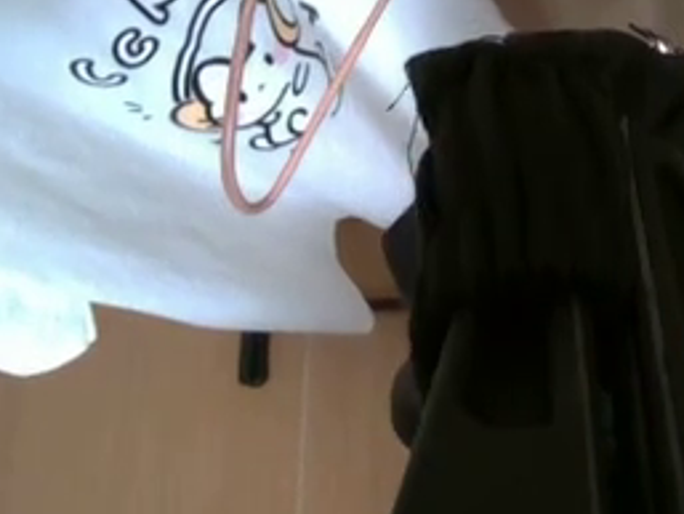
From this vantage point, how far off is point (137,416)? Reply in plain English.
1544mm from the camera.
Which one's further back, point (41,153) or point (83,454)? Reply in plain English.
Point (83,454) is the more distant one.
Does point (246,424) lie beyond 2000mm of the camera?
No.
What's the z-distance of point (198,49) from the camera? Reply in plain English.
625mm, roughly.
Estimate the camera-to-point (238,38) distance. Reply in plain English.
Roughly 644mm.
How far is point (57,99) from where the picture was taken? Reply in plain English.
Approximately 607mm.
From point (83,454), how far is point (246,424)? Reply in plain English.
Around 290mm, point to point.
